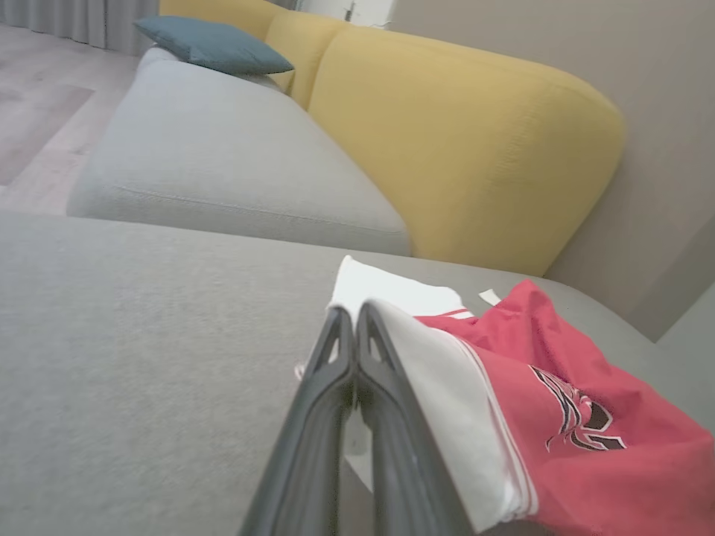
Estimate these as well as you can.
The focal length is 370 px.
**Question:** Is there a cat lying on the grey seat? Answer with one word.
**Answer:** No

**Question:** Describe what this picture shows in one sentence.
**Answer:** A gripper is held over a red and white piece of clothing on a grey sofa with yellow back cushions and a blue pillow at the far end.

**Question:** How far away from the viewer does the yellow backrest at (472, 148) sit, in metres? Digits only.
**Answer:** 0.661

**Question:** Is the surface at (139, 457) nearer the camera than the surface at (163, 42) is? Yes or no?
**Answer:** Yes.

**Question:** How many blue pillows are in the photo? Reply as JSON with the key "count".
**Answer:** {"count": 1}

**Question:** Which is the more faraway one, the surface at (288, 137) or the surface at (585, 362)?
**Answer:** surface at (288, 137)

